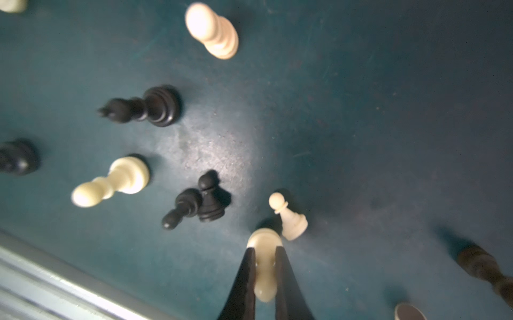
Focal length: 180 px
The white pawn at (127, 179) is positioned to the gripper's left.
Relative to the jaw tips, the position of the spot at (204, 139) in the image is higher.
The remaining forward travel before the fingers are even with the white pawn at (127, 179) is 2.4 cm.
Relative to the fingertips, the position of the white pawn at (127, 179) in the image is higher.
